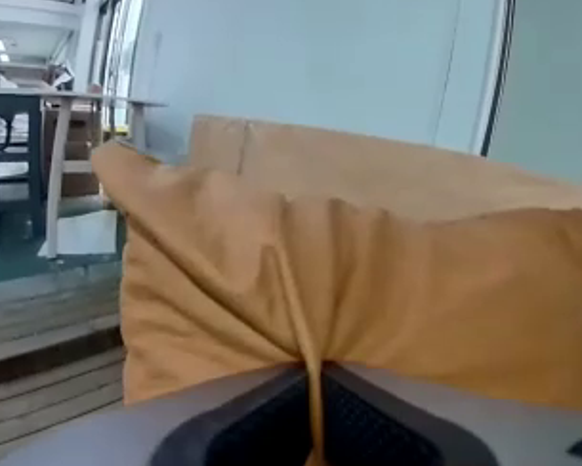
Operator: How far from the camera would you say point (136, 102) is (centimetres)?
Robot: about 117.2 centimetres
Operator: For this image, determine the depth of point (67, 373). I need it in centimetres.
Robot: about 85.1 centimetres
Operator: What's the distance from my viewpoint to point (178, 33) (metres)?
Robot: about 1.480 metres
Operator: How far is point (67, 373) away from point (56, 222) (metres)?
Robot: about 0.682 metres
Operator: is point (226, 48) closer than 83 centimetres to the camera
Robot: no
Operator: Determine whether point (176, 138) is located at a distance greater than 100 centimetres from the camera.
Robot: yes
